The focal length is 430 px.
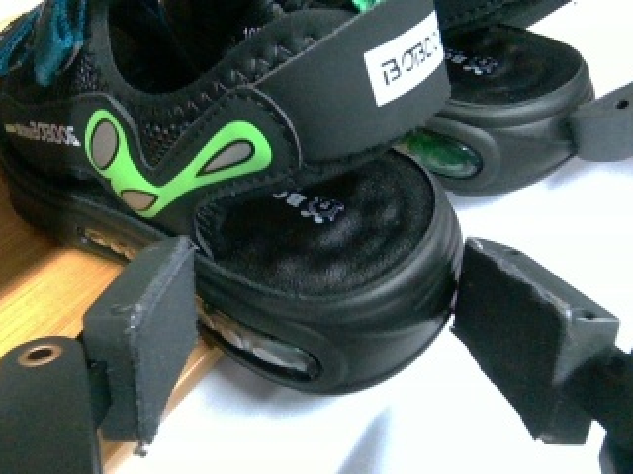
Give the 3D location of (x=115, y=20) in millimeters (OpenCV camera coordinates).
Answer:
(-48, -52, 99)

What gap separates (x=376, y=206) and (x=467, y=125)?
0.195 feet

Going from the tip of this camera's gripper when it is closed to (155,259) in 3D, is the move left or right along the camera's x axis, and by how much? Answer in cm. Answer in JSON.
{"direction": "left", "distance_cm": 3.3}

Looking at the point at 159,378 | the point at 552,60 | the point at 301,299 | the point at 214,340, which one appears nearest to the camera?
the point at 159,378

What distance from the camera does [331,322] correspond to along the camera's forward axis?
0.302 feet

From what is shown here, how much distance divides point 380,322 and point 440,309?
0.042ft

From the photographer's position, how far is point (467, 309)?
92 millimetres

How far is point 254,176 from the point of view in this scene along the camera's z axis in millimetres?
86

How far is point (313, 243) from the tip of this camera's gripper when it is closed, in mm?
16

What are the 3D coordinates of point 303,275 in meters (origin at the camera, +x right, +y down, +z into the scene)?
(-0.003, 0.009, 0.096)

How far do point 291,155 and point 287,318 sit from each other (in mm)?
36

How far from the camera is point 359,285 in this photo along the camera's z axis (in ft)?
0.307

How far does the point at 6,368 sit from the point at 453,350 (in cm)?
11.6

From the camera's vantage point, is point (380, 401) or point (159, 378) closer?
point (159, 378)

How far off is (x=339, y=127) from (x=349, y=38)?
1.4cm

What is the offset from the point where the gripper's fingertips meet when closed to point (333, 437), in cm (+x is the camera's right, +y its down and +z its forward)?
(0.2, 4.8, 0.4)

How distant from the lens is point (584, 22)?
25.6 centimetres

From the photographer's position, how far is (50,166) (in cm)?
12.1

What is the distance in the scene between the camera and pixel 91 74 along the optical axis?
0.322ft

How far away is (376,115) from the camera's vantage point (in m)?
0.075

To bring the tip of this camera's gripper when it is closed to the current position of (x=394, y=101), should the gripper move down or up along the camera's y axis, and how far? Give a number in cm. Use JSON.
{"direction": "up", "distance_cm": 3.0}

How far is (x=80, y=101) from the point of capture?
0.333 feet

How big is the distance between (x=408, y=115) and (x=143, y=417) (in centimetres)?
6.8

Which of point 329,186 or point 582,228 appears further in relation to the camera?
point 582,228

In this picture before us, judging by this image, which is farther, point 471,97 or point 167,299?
point 471,97

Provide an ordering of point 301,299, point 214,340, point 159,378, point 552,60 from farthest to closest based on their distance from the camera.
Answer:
point 552,60
point 214,340
point 301,299
point 159,378

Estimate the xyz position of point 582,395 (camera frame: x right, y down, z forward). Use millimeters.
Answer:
(43, 26, 72)
